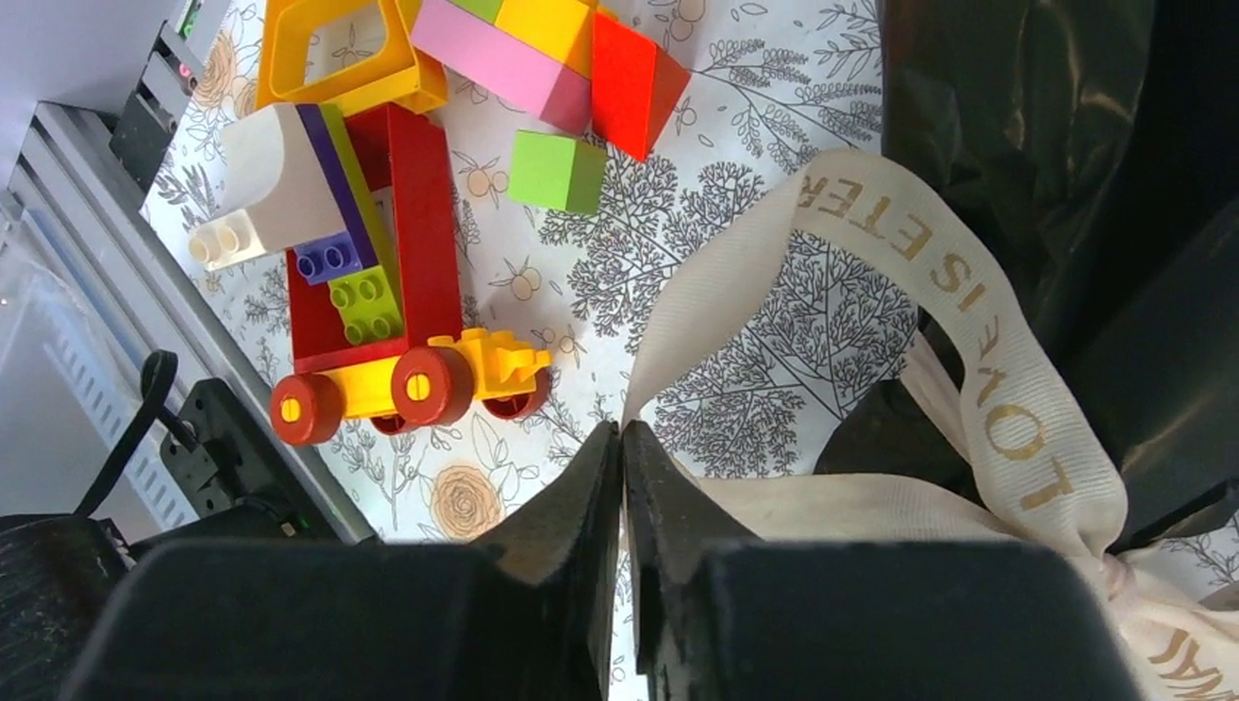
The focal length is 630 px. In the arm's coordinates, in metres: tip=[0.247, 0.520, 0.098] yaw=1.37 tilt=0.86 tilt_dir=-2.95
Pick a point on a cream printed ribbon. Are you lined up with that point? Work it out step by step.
Cream printed ribbon: at (854, 200)
Going straight down, the gripper lands at: (723, 386)
Gap right in the picture ~ 0.049 m
Gap up in the picture ~ 0.054 m
Picture right, in the arm's axes = (cos(yaw), sin(yaw)) = (cos(1.37), sin(1.37)) = (0.199, 0.980)
Picture up, in the arm's axes = (-sin(yaw), cos(yaw)) = (-0.980, 0.199)
Move = gap right * picture right + gap up * picture up = 0.049 * (0.199, 0.980) + 0.054 * (-0.980, 0.199) = (-0.043, 0.059) m
Goal = tip + move = (0.247, 0.520) + (-0.043, 0.059) = (0.204, 0.579) m
Length of the move = sqrt((-0.043)**2 + 0.059**2) = 0.073 m
Lined up (within 0.02 m)? 0.073 >= 0.02, so no
